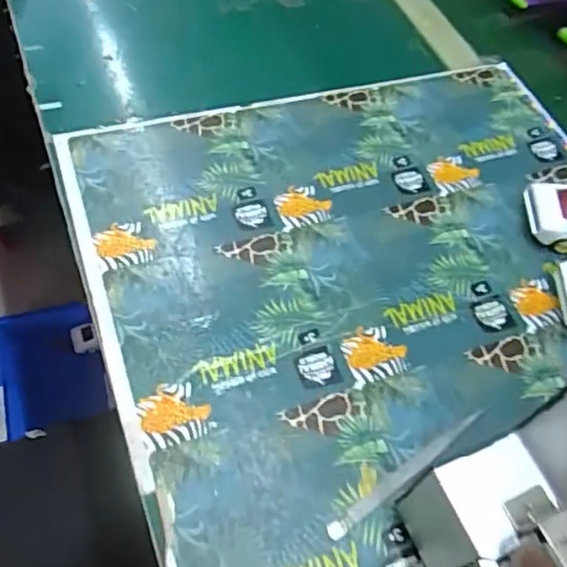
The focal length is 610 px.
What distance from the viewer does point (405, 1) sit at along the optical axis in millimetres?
690

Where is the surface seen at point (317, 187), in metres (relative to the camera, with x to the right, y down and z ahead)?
(0.029, -0.082, 0.517)

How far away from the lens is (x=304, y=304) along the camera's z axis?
0.45 metres

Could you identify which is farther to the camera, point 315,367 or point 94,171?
point 94,171

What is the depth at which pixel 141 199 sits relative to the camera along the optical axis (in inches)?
19.26

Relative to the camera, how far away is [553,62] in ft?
2.32

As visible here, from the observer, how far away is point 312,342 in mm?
432

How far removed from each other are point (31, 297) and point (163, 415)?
1023mm

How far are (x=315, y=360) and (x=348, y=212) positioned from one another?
5.56 inches

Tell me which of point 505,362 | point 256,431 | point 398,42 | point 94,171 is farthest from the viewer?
point 398,42

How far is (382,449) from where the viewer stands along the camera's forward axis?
39.4 cm

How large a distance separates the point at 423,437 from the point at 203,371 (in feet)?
0.51

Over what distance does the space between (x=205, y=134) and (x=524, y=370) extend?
12.96 inches

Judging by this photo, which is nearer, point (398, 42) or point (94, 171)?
point (94, 171)

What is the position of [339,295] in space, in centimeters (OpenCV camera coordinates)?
(4.2, 1.0, 45.6)

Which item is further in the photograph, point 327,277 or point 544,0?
point 544,0

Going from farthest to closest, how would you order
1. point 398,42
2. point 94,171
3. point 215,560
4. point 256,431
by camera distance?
1. point 398,42
2. point 94,171
3. point 256,431
4. point 215,560

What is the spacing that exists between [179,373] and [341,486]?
13.0cm

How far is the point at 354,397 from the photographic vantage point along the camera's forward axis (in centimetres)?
41.1

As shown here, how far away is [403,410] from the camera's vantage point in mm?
410

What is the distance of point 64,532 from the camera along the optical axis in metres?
0.61

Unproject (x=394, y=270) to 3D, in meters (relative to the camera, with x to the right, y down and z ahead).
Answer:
(0.087, -0.010, 0.475)

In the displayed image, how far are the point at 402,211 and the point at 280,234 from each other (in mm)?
109
